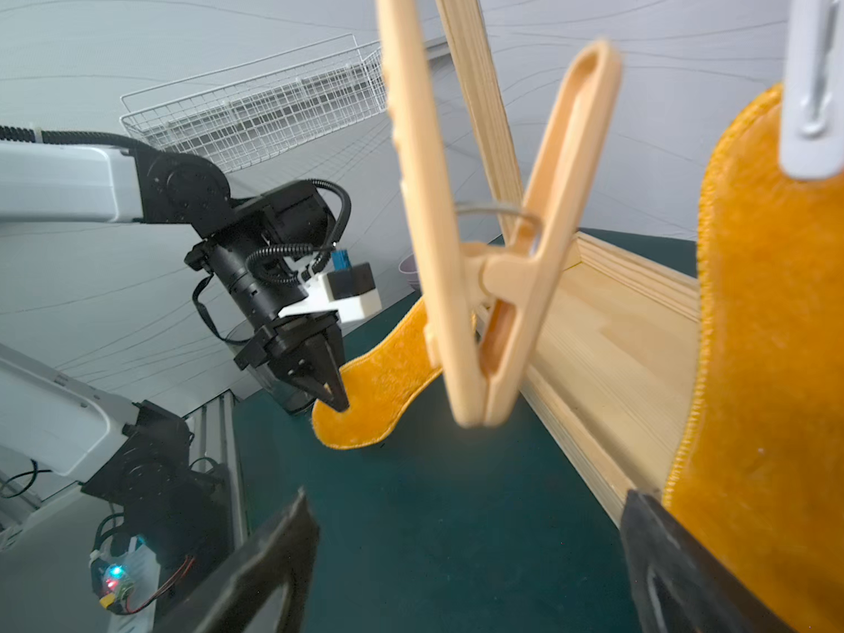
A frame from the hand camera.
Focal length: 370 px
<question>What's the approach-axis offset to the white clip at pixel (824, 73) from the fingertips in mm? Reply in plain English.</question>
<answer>Approx. 27 mm.</answer>
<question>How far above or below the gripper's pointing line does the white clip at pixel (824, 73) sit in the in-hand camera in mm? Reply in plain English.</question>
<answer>The white clip at pixel (824, 73) is 93 mm up.</answer>
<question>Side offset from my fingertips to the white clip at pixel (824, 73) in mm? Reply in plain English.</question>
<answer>74 mm right to line up with the white clip at pixel (824, 73).</answer>
